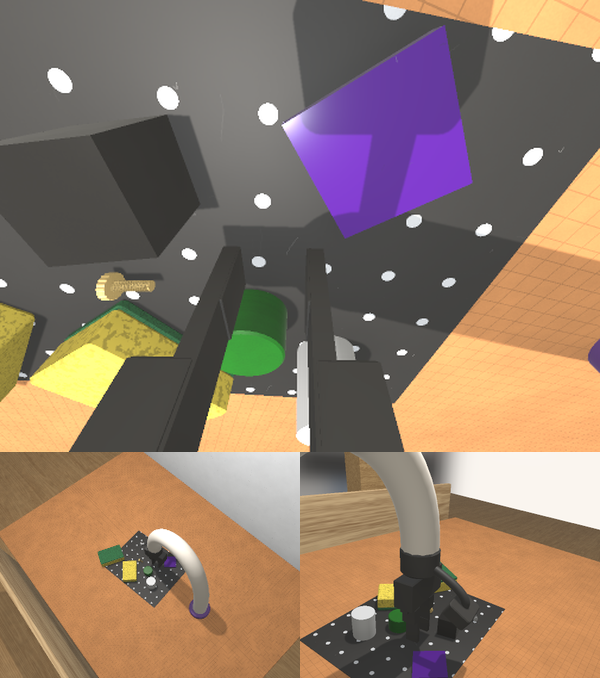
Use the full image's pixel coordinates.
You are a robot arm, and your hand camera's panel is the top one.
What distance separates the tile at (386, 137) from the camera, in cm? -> 8 cm.
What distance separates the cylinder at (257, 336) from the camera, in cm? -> 11 cm.
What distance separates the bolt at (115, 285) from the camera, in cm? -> 12 cm.
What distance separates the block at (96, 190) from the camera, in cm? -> 6 cm.
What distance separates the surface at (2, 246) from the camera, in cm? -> 12 cm.
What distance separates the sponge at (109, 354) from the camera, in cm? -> 12 cm.
